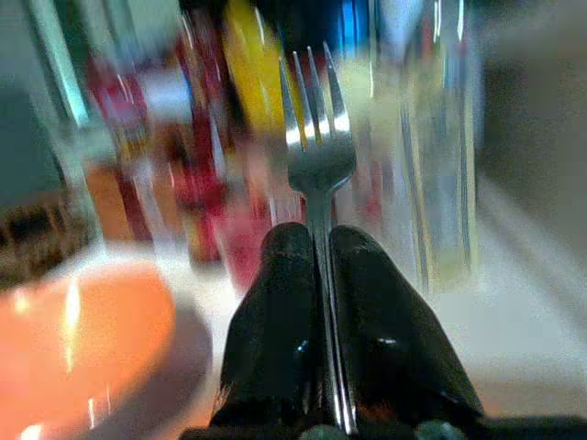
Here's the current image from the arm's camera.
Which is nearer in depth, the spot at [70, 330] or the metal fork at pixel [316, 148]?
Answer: The metal fork at pixel [316, 148].
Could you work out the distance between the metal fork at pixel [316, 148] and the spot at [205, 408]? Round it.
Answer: 0.21 metres.
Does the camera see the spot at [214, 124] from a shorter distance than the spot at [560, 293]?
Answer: No.
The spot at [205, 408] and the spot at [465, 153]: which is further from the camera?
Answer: The spot at [465, 153].
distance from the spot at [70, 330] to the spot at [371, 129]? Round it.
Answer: 0.31 metres.
